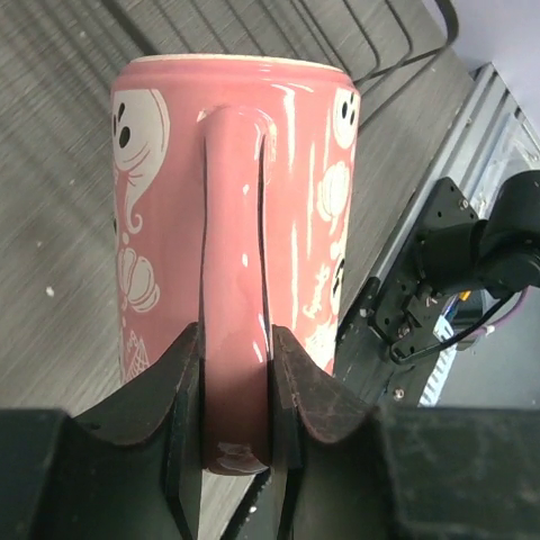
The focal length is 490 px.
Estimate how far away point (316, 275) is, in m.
0.154
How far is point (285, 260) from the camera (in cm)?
14.5
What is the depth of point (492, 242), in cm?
37.8
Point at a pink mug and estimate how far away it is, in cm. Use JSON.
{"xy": [234, 124], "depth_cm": 12.7}
